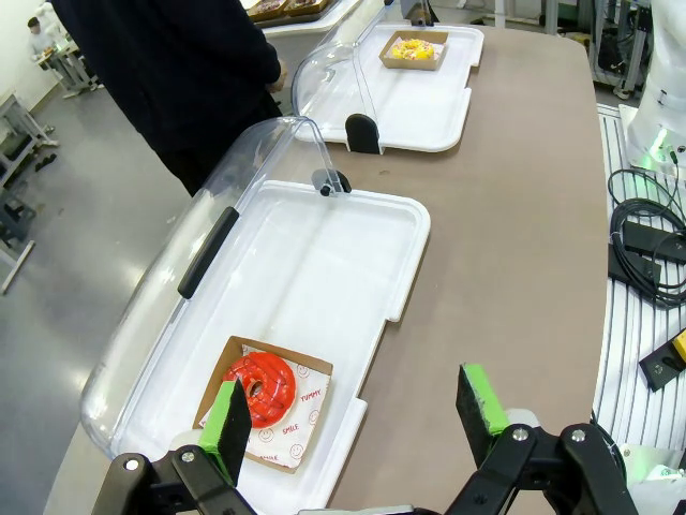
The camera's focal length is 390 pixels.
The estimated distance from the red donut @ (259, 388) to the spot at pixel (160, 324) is 14.5 centimetres.
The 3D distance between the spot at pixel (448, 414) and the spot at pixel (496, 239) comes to 24.1 centimetres.
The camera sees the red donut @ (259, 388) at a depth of 41.8 centimetres.
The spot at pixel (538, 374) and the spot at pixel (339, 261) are 29.5 centimetres apart.
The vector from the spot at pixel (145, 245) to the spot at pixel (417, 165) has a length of 188.8 centimetres.
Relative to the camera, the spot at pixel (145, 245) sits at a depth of 201.8 centimetres.
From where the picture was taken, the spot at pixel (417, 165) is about 59.8 centimetres away.
